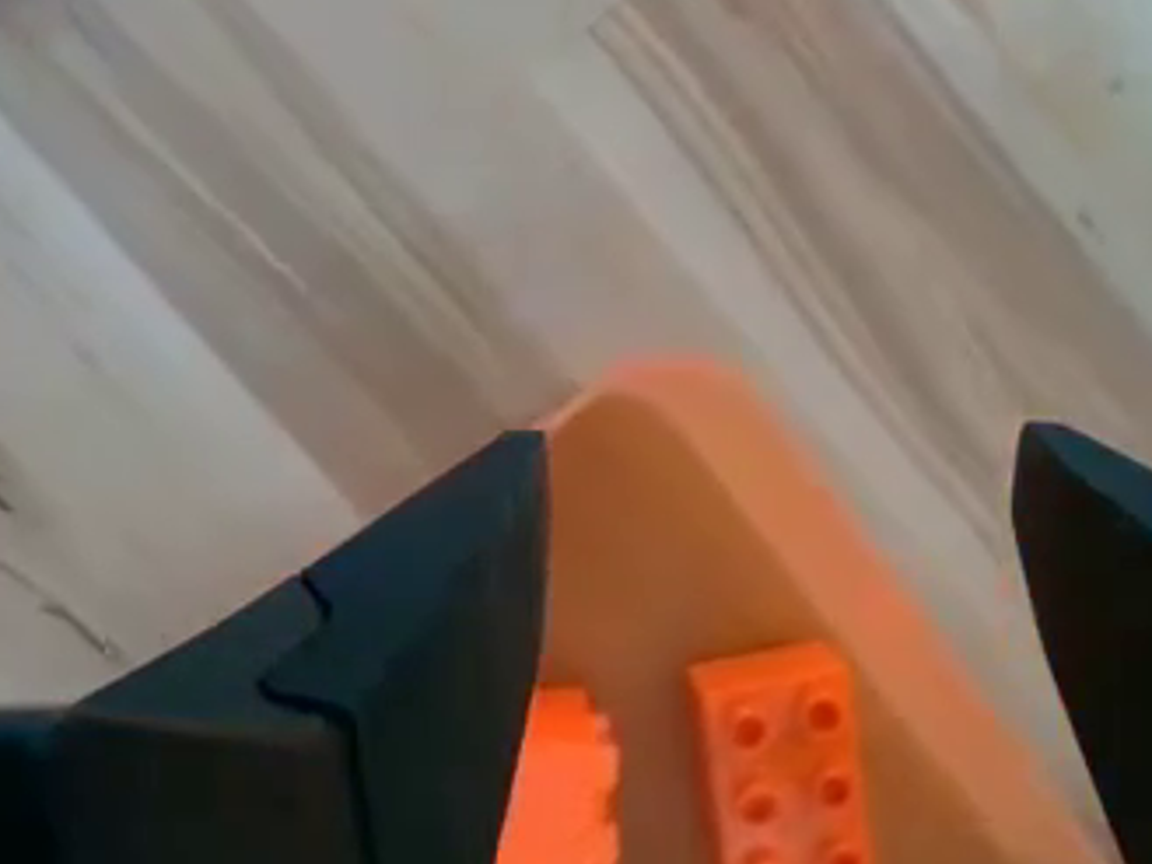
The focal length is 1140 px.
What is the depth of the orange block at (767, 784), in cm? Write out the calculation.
Actual size: about 3.2 cm
Opposite edges: (712, 793), (860, 770)
Size in the image = sqrt((860 - 712)^2 + (793 - 770)^2) = 150 px
Distance from the camera = focal length * actual size / size in the image = 1140 * 3.2 / 150 = 24.3 cm
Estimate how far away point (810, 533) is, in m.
0.258
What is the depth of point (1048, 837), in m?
0.266
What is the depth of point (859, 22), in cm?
26.3
